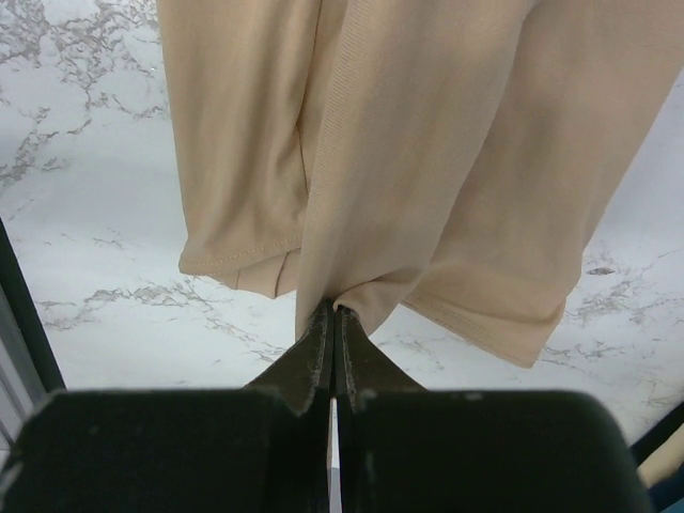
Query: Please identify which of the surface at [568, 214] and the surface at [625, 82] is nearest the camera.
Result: the surface at [625, 82]
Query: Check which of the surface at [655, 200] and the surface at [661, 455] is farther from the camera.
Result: the surface at [661, 455]
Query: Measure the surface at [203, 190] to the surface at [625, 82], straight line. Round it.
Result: about 20 cm
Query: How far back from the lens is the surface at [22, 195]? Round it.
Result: about 24 cm
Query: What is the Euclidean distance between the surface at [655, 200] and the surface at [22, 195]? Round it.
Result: about 35 cm
